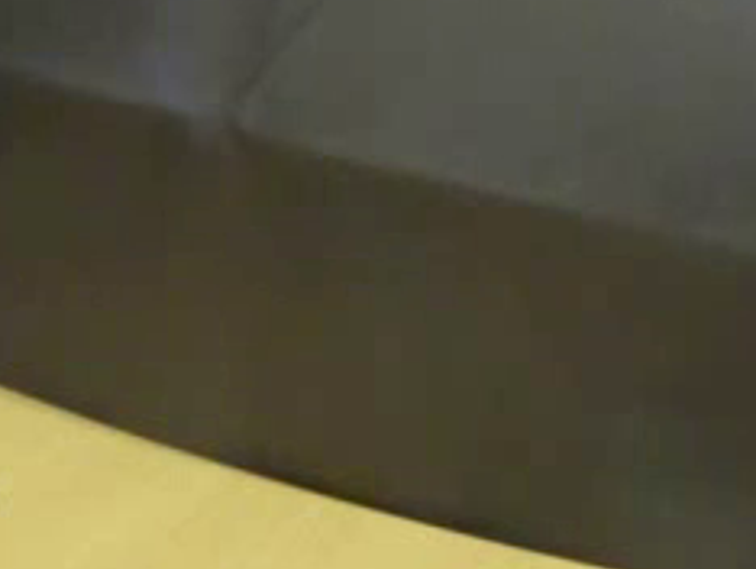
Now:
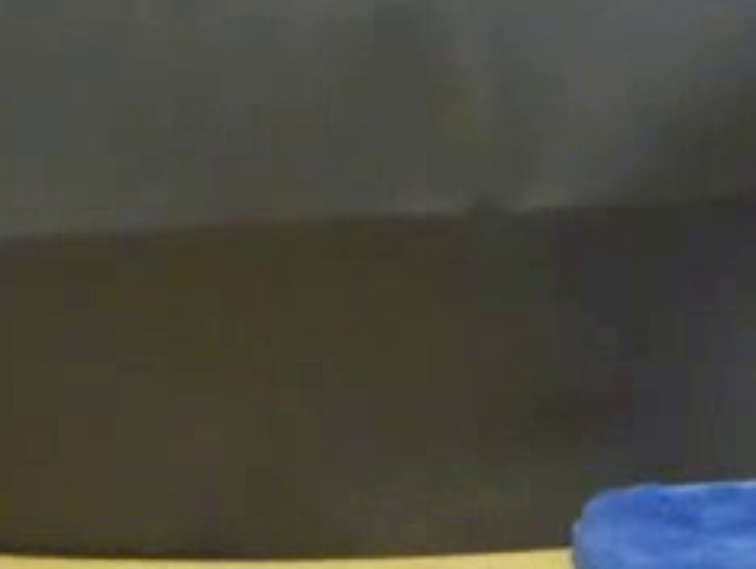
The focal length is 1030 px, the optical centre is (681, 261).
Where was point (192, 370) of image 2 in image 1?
[540, 355]
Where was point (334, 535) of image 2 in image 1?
[611, 547]
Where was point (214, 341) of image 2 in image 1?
[574, 334]
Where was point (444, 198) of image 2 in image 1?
out of view
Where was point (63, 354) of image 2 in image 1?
[409, 302]
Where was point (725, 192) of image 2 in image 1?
out of view
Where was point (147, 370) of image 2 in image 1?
[493, 342]
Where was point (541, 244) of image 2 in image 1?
out of view
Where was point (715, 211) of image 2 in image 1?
out of view
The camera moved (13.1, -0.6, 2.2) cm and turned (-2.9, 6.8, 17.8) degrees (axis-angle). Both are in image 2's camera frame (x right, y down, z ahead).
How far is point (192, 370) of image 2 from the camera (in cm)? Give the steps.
Same point in image 1: (540, 355)
Lens distortion: too large to triangulate
Depth by eye: about 47.2 cm
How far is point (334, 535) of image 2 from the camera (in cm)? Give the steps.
Same point in image 1: (611, 547)
Lens distortion: too large to triangulate
Depth by eye: about 49.5 cm
